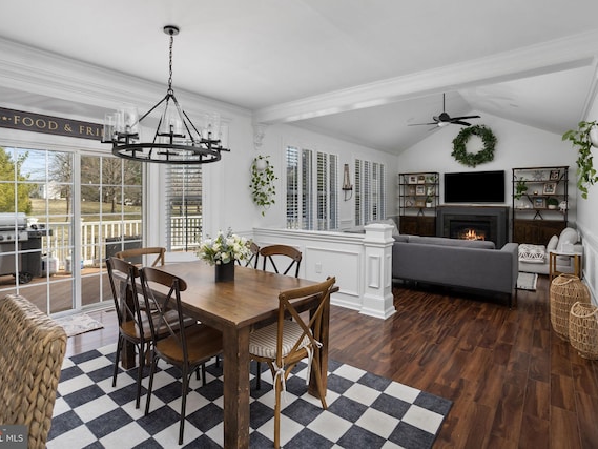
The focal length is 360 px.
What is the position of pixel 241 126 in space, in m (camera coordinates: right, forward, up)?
(-0.84, 5.19, 1.41)

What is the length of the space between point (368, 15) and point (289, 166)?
3.46 m

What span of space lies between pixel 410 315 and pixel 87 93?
4215mm

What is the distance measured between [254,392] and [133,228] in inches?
108

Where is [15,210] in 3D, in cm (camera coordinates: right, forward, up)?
(-277, 346, 13)

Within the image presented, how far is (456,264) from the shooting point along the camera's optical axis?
479cm

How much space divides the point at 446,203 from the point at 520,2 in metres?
7.04

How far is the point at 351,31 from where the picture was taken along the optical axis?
292 centimetres

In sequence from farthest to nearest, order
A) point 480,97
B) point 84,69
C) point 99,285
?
1. point 480,97
2. point 99,285
3. point 84,69

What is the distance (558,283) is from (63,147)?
5.26 m

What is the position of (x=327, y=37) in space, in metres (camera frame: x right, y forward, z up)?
(0.24, 3.02, 1.57)

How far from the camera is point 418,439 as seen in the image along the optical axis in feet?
6.79

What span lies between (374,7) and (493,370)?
9.53 ft

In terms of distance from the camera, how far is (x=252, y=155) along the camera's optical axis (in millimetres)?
5376

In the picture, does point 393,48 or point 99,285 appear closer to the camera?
point 393,48

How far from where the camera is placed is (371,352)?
324cm

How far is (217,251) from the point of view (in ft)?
8.57

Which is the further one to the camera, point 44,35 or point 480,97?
point 480,97

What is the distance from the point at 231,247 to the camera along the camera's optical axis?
8.66 feet

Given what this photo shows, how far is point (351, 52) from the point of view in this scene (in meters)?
3.31

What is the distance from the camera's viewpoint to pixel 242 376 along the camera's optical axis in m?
1.91

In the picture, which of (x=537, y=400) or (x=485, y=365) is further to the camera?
(x=485, y=365)

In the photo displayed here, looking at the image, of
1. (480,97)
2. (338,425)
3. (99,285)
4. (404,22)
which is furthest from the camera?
(480,97)
